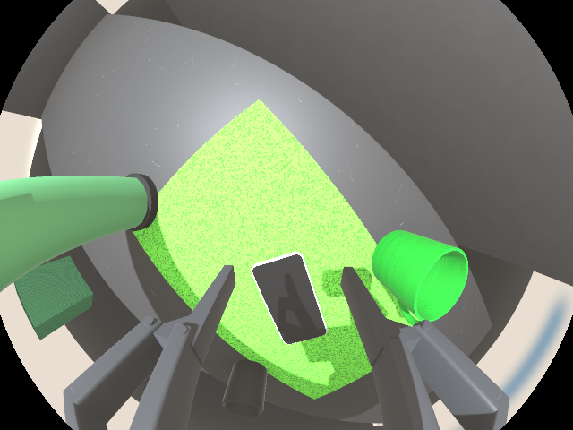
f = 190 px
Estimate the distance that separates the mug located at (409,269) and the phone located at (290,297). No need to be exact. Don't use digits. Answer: Sixteen centimetres
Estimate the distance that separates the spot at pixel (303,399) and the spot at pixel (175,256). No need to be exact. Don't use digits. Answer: Forty-one centimetres
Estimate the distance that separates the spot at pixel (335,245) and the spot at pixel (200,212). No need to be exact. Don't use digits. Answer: Nineteen centimetres
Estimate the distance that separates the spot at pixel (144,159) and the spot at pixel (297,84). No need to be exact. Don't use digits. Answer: Twenty-six centimetres
